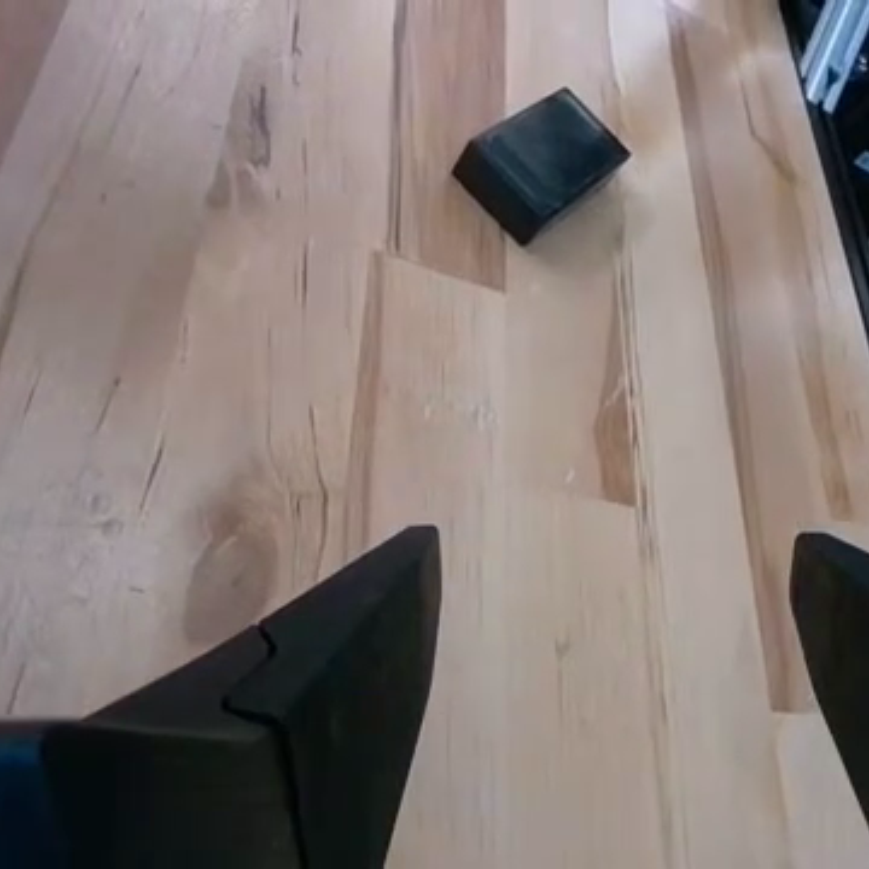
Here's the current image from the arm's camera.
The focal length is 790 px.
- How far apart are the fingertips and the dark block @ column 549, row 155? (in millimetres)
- around 187 millimetres
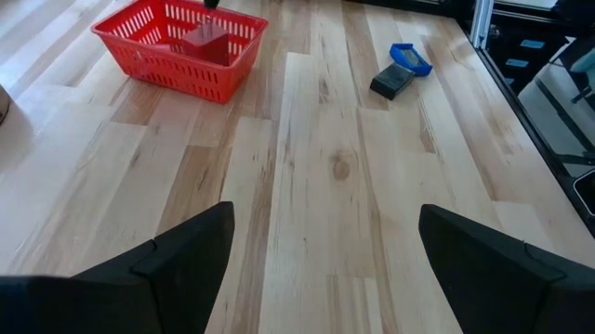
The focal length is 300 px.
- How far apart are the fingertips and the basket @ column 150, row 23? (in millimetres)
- around 376 millimetres
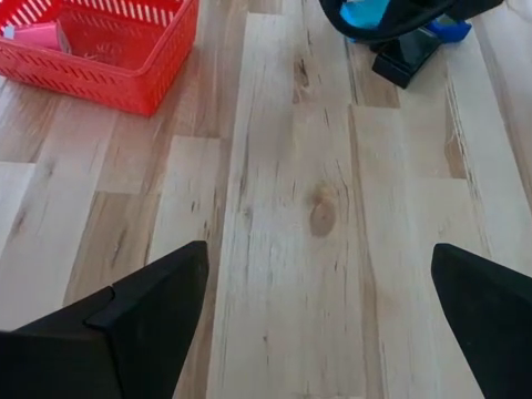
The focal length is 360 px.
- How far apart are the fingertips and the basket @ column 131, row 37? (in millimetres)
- around 286 millimetres
